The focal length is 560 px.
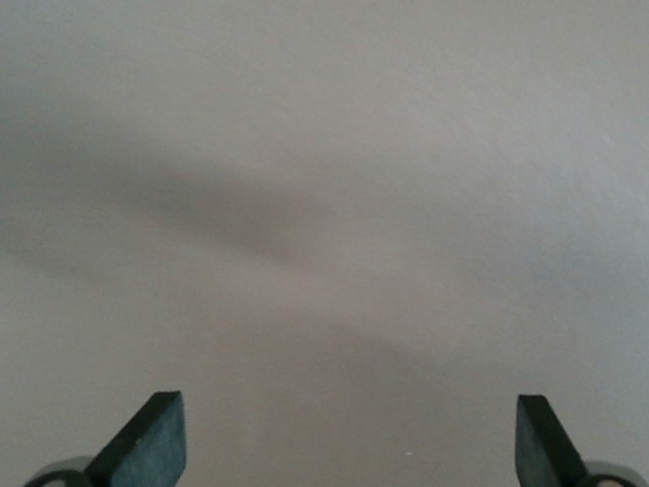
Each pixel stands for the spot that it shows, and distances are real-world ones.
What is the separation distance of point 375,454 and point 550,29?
0.728ft

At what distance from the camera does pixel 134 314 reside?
10.17 inches

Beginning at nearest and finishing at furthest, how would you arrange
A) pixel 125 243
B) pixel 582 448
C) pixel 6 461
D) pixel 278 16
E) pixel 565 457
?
pixel 565 457, pixel 278 16, pixel 125 243, pixel 6 461, pixel 582 448

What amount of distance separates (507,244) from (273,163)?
11.6cm

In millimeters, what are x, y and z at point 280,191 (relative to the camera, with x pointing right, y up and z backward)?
(-18, 23, -247)

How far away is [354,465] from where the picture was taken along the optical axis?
0.961ft

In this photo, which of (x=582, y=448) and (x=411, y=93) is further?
(x=582, y=448)

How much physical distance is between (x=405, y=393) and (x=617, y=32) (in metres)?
0.198

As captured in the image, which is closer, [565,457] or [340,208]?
[565,457]

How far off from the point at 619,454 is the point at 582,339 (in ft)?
0.264

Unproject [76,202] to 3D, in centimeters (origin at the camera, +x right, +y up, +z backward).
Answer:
(-10.1, 1.7, -24.2)

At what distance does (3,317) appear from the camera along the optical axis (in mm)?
254

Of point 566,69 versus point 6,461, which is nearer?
point 566,69

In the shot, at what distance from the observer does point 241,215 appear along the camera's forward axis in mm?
249

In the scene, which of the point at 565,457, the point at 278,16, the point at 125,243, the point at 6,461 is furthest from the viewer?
the point at 6,461

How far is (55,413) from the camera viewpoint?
269 mm

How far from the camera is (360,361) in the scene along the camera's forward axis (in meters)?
0.275

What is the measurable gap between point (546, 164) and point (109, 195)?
19.3cm

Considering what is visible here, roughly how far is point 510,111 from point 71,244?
0.198 metres

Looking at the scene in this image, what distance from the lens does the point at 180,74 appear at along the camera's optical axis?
22.9 centimetres

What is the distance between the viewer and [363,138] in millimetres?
243

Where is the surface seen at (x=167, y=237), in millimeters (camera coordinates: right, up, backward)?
(-66, 3, -249)

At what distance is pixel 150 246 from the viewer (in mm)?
250
